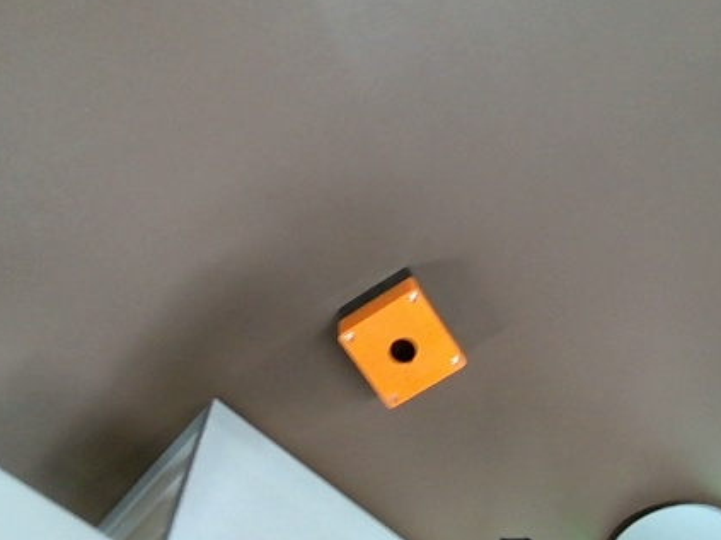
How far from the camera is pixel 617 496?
0.640 m

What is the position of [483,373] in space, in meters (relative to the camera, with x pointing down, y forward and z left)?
(0.095, 0.594, -0.111)

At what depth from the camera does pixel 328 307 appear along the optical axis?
0.571 meters

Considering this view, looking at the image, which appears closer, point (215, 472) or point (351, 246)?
point (215, 472)

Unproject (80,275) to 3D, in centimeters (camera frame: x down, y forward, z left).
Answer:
(0.5, 55.5, 23.7)

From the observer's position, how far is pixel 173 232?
0.548 m

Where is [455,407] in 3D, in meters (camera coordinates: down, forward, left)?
(0.128, 0.604, -0.088)

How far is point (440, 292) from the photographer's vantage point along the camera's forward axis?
22.44 inches

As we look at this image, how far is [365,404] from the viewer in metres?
0.599

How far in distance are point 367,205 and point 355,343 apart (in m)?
0.115

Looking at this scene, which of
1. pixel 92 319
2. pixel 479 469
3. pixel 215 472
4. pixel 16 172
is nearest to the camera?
pixel 215 472

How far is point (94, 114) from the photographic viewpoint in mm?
518

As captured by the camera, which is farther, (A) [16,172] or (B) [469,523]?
(B) [469,523]

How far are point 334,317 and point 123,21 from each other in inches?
11.22

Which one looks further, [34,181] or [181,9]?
[34,181]

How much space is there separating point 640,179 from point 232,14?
1.140 feet

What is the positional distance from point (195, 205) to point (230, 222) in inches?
1.25

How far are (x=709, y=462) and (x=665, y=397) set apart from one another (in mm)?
91

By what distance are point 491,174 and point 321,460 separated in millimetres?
304

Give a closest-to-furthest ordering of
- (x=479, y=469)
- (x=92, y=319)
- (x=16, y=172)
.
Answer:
(x=16, y=172) → (x=92, y=319) → (x=479, y=469)

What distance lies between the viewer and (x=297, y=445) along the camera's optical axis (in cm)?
60.8

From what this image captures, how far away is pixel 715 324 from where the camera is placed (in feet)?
1.927

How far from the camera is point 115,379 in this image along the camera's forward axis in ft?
1.916
